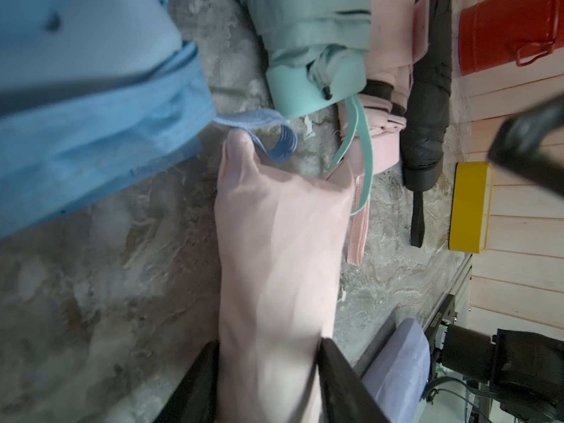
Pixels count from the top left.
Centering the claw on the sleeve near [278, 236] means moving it 0.3 cm right and 4.8 cm up.
